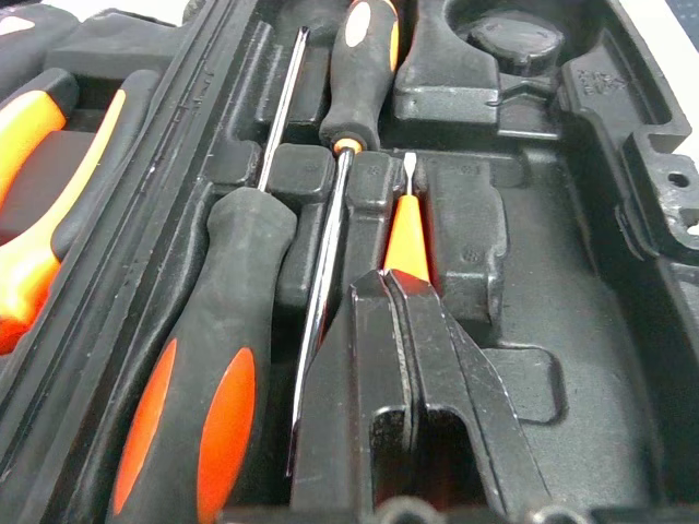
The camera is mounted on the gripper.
What's the camera depth reading for the surface at (76, 409)?
around 8 cm

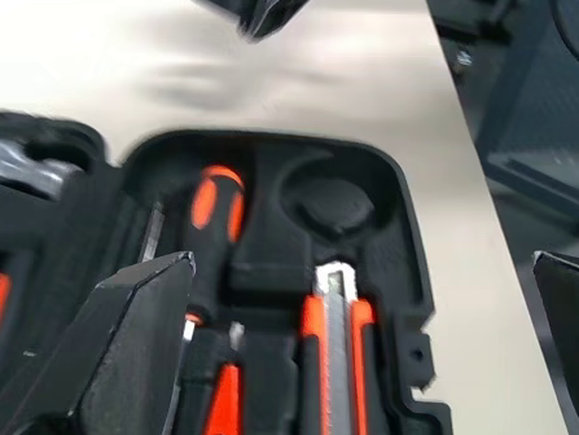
What's the camera depth reading for the surface at (21, 390)?
around 6 cm

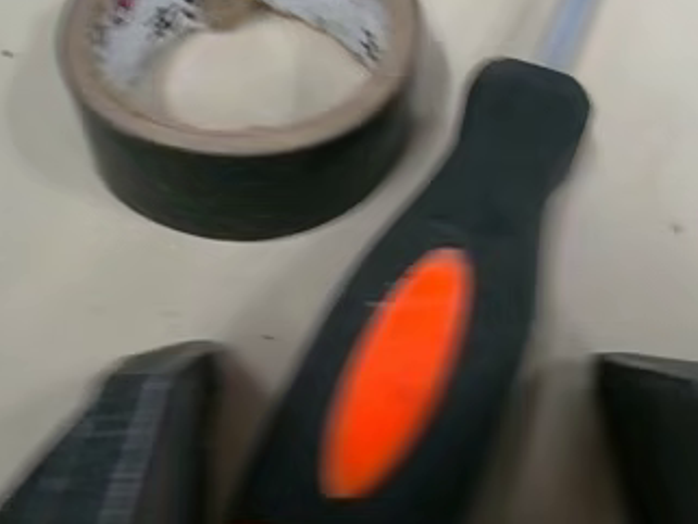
What's the camera depth reading for the screwdriver seen at (416, 379)?
around 10 cm

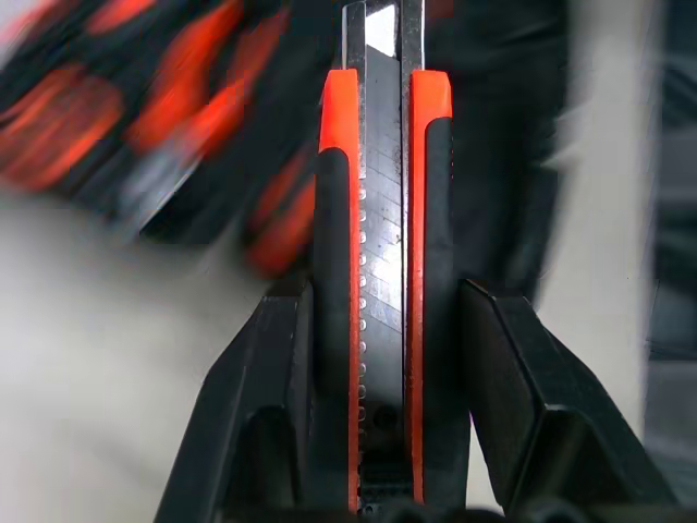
What's the camera depth reading for the long utility knife seen at (383, 283)?
around 9 cm

